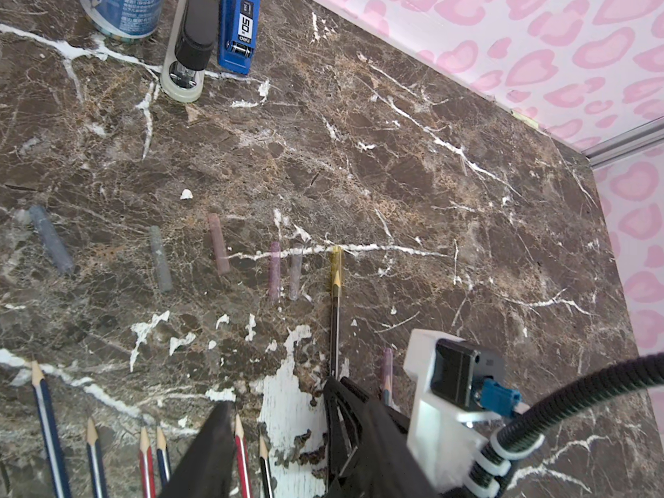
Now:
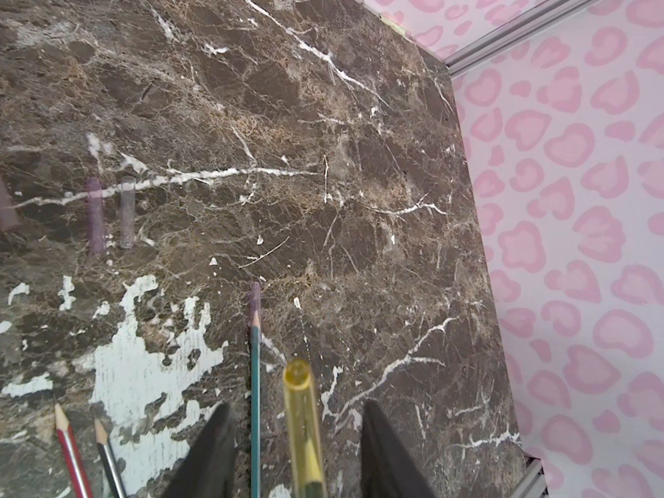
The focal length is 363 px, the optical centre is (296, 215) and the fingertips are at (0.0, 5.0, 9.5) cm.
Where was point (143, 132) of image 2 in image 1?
[310, 210]
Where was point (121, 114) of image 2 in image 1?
[296, 195]
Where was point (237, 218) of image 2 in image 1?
[375, 287]
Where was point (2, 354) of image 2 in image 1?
[208, 365]
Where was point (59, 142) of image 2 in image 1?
[256, 214]
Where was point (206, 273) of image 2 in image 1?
[348, 332]
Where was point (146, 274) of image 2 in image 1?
[304, 323]
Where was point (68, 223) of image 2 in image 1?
[256, 274]
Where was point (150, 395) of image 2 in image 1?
[298, 428]
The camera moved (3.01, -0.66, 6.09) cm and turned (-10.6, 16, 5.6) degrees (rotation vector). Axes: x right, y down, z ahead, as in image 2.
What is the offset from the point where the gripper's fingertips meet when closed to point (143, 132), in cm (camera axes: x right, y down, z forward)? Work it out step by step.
Match in image 1: (310, 210)
Lens distortion: small
Without the rotation = (310, 210) rotated by (10.6, -16, -5.6) degrees = (202, 144)
Shift in x = 202 - 143 = 59 px
Pixels from centre = 202 - 296 = -94 px
Depth = (focal length * move right - pixels from centre * move ahead) / shift = (363 * 3.01 - (-94) * 6.09) / 59 = (1092.63 - (-572.46)) / 59 = 1665.09 / 59 = 28.2 cm
Right of the camera ~ -11.9 cm
Down from the camera ~ -6.0 cm
Offset = (right, down, depth) - fingertips = (-11.9, -6.0, 28.2) - (0.0, 5.0, 9.5) = (-11.9, -11.0, 18.7) cm
Between the fingers? no
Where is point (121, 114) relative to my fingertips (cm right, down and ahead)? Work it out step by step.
Match in image 1: (296, 195)
Lens distortion: small
Without the rotation = (296, 195) rotated by (10.6, -16, -5.6) degrees = (185, 129)
Shift in x = 185 - 121 = 64 px
Pixels from centre = 185 - 296 = -111 px
Depth = (focal length * move right - pixels from centre * move ahead) / shift = (363 * 3.01 - (-111) * 6.09) / 64 = (1092.63 - (-675.99)) / 64 = 1768.62 / 64 = 27.6 cm
Right of the camera ~ -13.3 cm
Down from the camera ~ -7.2 cm
Offset = (right, down, depth) - fingertips = (-13.3, -7.2, 27.6) - (0.0, 5.0, 9.5) = (-13.3, -12.2, 18.1) cm
Between the fingers? no
